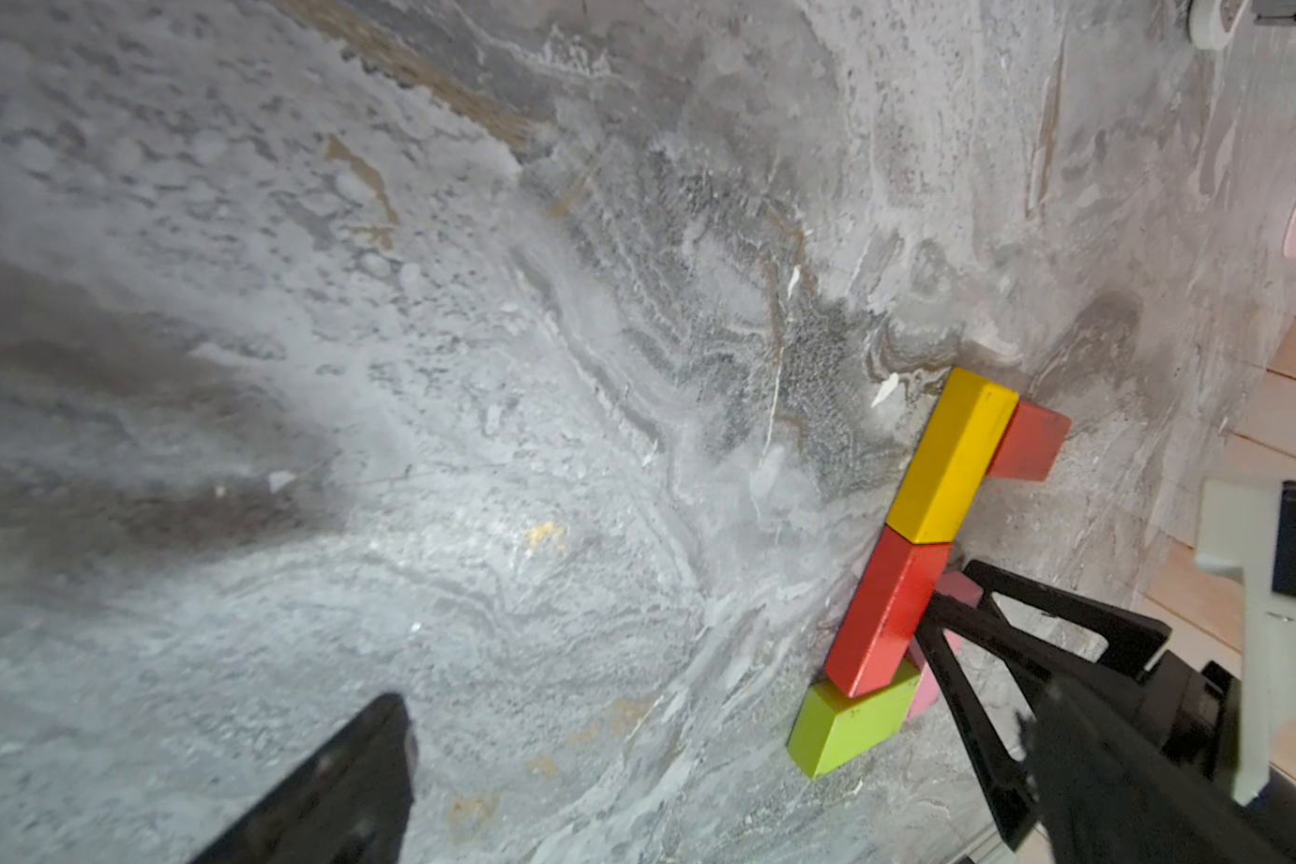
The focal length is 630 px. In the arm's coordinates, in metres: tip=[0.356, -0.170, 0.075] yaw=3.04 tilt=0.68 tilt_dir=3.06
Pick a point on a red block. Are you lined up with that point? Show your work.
Red block: pixel (906, 566)
Where the gripper would land if lowered straight down: (555, 508)
Gap right in the image ≈ 0.117 m
Gap up in the image ≈ -0.075 m
Image right, in the arm's axes = (cos(yaw), sin(yaw)) = (cos(3.04), sin(3.04)) = (-0.995, 0.101)
Image up, in the arm's axes = (-sin(yaw), cos(yaw)) = (-0.101, -0.995)
Move = gap right × image right + gap up × image up = 0.117 × (-0.995, 0.101) + (-0.075) × (-0.101, -0.995) = (-0.109, 0.086) m
New position = tip + move = (0.356, -0.170) + (-0.109, 0.086) = (0.247, -0.084) m
Distance to move = √((-0.109)² + 0.086²) = 0.139 m
Lined up (within 0.02 m)? 0.139 ≥ 0.02, so no
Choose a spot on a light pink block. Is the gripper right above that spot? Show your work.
Light pink block: pixel (962, 585)
Where the gripper would land if lowered straight down: (555, 508)
Gap right in the image ≈ 0.167 m
Gap up in the image ≈ -0.116 m
Image right, in the arm's axes = (cos(yaw), sin(yaw)) = (cos(3.04), sin(3.04)) = (-0.995, 0.101)
Image up, in the arm's axes = (-sin(yaw), cos(yaw)) = (-0.101, -0.995)
Move = gap right × image right + gap up × image up = 0.167 × (-0.995, 0.101) + (-0.116) × (-0.101, -0.995) = (-0.154, 0.132) m
New position = tip + move = (0.356, -0.170) + (-0.154, 0.132) = (0.202, -0.038) m
Distance to move = √((-0.154)² + 0.132²) = 0.203 m
Lined up (within 0.02 m)? 0.203 ≥ 0.02, so no
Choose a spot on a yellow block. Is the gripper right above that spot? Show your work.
Yellow block: pixel (975, 409)
Where the gripper would land if lowered straight down: (555, 508)
Gap right in the image ≈ 0.142 m
Gap up in the image ≈ -0.023 m, ignoring height (the point only appears above the landing spot because of the viewpoint)
Image right, in the arm's axes = (cos(yaw), sin(yaw)) = (cos(3.04), sin(3.04)) = (-0.995, 0.101)
Image up, in the arm's axes = (-sin(yaw), cos(yaw)) = (-0.101, -0.995)
Move = gap right × image right + gap up × image up = 0.142 × (-0.995, 0.101) + (-0.023) × (-0.101, -0.995) = (-0.139, 0.037) m
New position = tip + move = (0.356, -0.170) + (-0.139, 0.037) = (0.217, -0.133) m
Distance to move = √((-0.139)² + 0.037²) = 0.144 m
Lined up (within 0.02 m)? 0.144 ≥ 0.02, so no
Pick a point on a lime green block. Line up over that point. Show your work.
Lime green block: pixel (844, 726)
Where the gripper would land if lowered straight down: (555, 508)
Gap right in the image ≈ 0.092 m
Gap up in the image ≈ -0.134 m
Image right, in the arm's axes = (cos(yaw), sin(yaw)) = (cos(3.04), sin(3.04)) = (-0.995, 0.101)
Image up, in the arm's axes = (-sin(yaw), cos(yaw)) = (-0.101, -0.995)
Move = gap right × image right + gap up × image up = 0.092 × (-0.995, 0.101) + (-0.134) × (-0.101, -0.995) = (-0.078, 0.143) m
New position = tip + move = (0.356, -0.170) + (-0.078, 0.143) = (0.278, -0.027) m
Distance to move = √((-0.078)² + 0.143²) = 0.163 m
Already lined up (within 0.02 m)? 0.163 ≥ 0.02, so no
